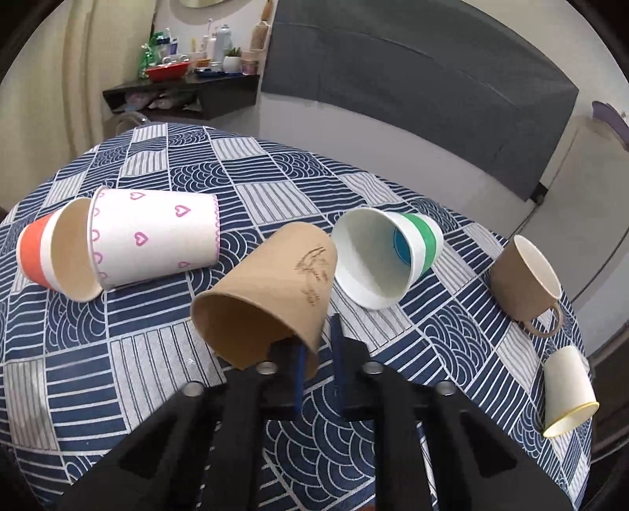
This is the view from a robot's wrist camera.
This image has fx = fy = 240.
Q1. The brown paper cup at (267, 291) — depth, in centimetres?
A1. ~9.5 centimetres

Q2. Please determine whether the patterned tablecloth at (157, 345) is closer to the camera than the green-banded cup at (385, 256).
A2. yes

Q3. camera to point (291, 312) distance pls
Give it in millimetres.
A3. ~94 millimetres

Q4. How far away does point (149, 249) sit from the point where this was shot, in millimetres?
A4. ~125 millimetres

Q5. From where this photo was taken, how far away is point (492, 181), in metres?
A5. ~0.703 metres

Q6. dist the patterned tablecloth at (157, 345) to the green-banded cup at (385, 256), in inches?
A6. ~8.1 inches

